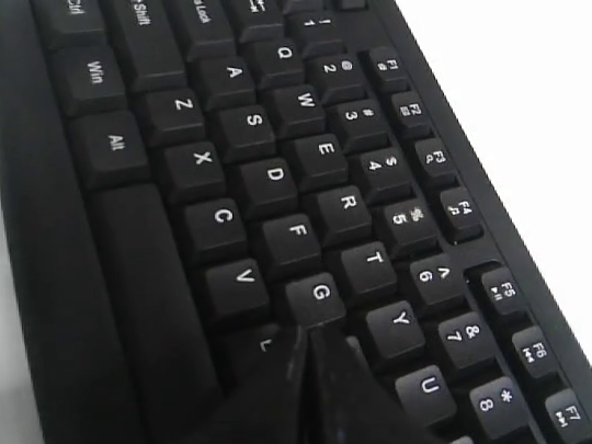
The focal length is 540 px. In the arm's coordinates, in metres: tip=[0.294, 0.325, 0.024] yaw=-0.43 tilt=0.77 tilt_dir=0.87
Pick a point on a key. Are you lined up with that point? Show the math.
Key: at (110, 152)
Going straight down, the gripper lands at: (289, 400)
Gap right in the picture ≈ -0.051 m
Gap up in the picture ≈ 0.063 m
Picture right, in the arm's axes = (cos(yaw), sin(yaw)) = (cos(-0.43), sin(-0.43)) = (0.909, -0.417)
Picture up, in the arm's axes = (-sin(yaw), cos(yaw)) = (0.417, 0.909)
Move = gap right × picture right + gap up × picture up = -0.051 × (0.909, -0.417) + 0.063 × (0.417, 0.909) = (-0.020, 0.079) m
Goal = tip + move = (0.294, 0.325) + (-0.020, 0.079) = (0.274, 0.404) m
Distance to move = √((-0.020)² + 0.079²) = 0.081 m
Lined up (within 0.02 m)? 0.081 ≥ 0.02, so no
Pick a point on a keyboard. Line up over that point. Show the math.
Keyboard: at (227, 172)
Going straight down, the gripper lands at: (289, 400)
Gap right in the picture ≈ -0.019 m
Gap up in the picture ≈ 0.063 m
Picture right, in the arm's axes = (cos(yaw), sin(yaw)) = (cos(-0.43), sin(-0.43)) = (0.909, -0.417)
Picture up, in the arm's axes = (-sin(yaw), cos(yaw)) = (0.417, 0.909)
Move = gap right × picture right + gap up × picture up = -0.019 × (0.909, -0.417) + 0.063 × (0.417, 0.909) = (0.009, 0.065) m
Goal = tip + move = (0.294, 0.325) + (0.009, 0.065) = (0.303, 0.390) m
Distance to move = √(0.009² + 0.065²) = 0.066 m
Lined up already (within 0.02 m)? 0.066 ≥ 0.02, so no
